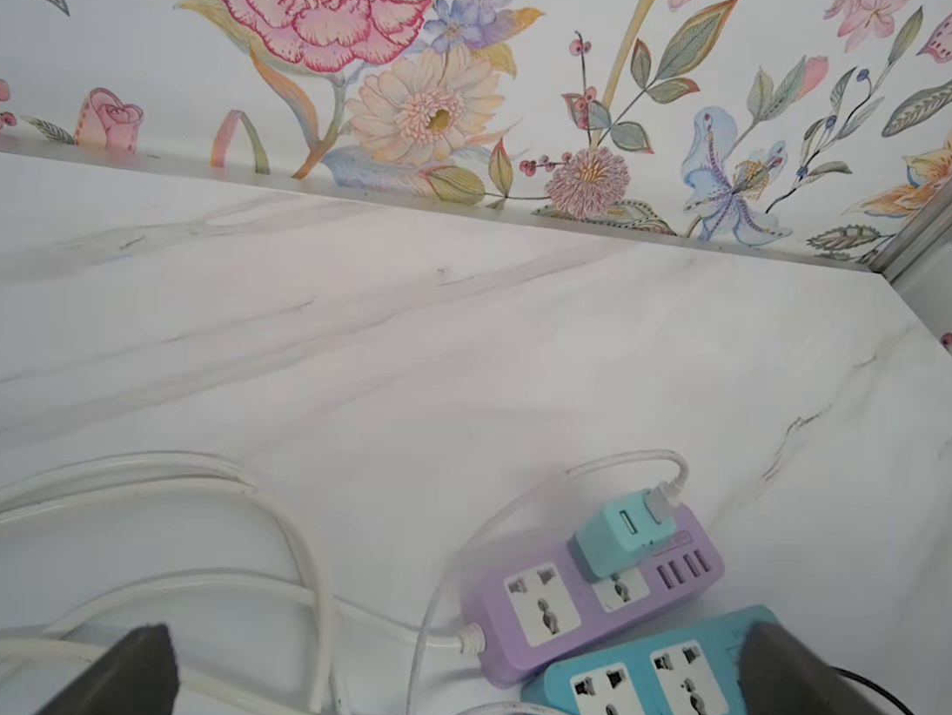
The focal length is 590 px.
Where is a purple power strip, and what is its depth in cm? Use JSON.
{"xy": [539, 609], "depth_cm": 30.8}
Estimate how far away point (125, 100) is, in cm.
48.1
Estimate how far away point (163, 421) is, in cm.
34.1
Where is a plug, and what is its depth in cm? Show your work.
Position in the image: (633, 525)
Opposite edges: (578, 553), (676, 510)
Apparent span = sqrt((676 - 578)^2 + (553 - 510)^2) = 107 px
True span: about 5.5 cm
Depth = focal length * true span / apparent span = 590 * 5.5 / 107 = 30.3 cm
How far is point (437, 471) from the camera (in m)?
0.372
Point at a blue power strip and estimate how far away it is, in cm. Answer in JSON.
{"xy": [655, 688], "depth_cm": 29.2}
